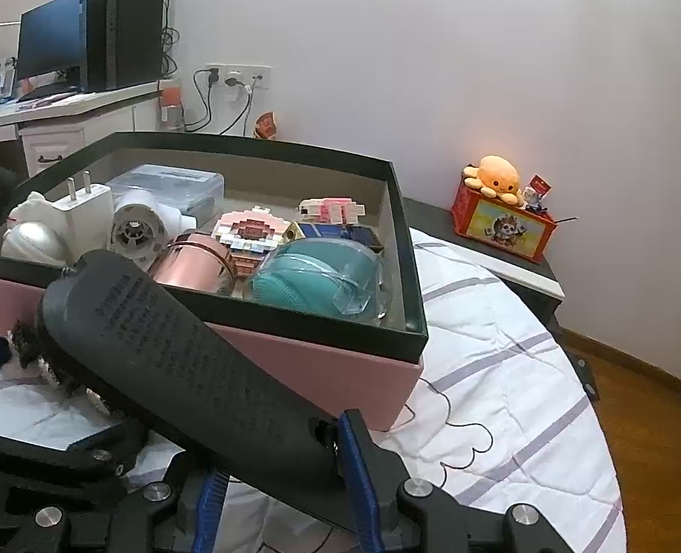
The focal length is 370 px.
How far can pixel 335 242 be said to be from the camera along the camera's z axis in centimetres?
18.0

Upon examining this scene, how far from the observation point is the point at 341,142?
1.275m

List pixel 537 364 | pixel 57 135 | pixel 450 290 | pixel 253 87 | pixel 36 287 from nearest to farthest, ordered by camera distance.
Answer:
1. pixel 36 287
2. pixel 537 364
3. pixel 450 290
4. pixel 57 135
5. pixel 253 87

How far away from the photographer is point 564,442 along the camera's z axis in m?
0.170

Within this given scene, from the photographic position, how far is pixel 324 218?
9.98 inches

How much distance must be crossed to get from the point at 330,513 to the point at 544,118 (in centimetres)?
139.4

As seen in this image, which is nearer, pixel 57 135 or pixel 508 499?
pixel 508 499

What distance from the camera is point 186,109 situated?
1.251 meters

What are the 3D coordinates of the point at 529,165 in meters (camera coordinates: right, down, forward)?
(0.698, -0.423, 1.188)

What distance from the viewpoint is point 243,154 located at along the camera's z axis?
0.323 meters

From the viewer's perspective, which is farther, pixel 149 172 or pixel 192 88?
pixel 192 88

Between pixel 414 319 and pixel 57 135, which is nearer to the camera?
pixel 414 319

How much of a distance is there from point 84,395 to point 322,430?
0.391 ft

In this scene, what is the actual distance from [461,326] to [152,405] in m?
0.206

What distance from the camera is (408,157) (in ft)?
4.155

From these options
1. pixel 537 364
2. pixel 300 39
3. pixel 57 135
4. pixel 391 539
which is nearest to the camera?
pixel 391 539

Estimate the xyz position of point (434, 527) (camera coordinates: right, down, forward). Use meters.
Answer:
(0.021, 0.048, 0.059)

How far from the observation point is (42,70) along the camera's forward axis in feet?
3.335

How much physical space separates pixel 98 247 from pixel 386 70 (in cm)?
117.8

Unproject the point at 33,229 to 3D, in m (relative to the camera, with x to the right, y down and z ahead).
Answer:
(-0.185, -0.038, 0.169)

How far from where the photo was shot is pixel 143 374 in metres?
0.066

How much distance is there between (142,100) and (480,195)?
1136mm

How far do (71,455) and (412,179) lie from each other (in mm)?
1336
